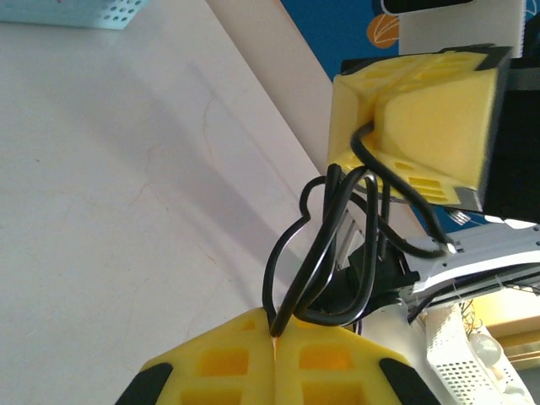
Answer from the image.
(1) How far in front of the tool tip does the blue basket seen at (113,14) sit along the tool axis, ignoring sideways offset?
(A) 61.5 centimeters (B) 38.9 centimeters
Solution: B
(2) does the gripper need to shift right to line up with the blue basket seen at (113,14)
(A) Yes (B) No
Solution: B
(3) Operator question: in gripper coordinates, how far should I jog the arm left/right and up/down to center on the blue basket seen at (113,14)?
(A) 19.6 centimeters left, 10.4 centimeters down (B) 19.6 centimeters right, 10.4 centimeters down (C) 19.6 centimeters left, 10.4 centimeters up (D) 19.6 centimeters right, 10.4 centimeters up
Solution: C
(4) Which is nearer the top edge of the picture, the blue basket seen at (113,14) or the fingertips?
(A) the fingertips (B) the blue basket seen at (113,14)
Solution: B
